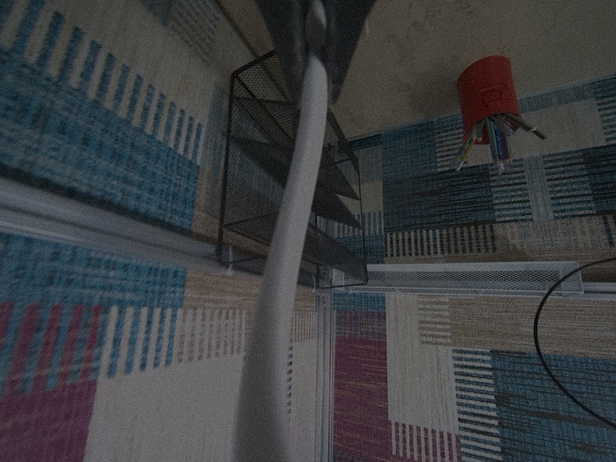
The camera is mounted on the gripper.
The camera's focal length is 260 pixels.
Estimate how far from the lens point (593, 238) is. 0.498 metres
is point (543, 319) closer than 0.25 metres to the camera nope
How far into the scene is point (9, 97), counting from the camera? 0.223 metres
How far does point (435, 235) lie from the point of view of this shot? 0.631 metres
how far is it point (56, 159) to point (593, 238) 0.844 metres
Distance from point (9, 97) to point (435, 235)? 0.701 metres
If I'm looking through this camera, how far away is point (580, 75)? 0.497 metres
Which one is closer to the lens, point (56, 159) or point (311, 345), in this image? point (56, 159)
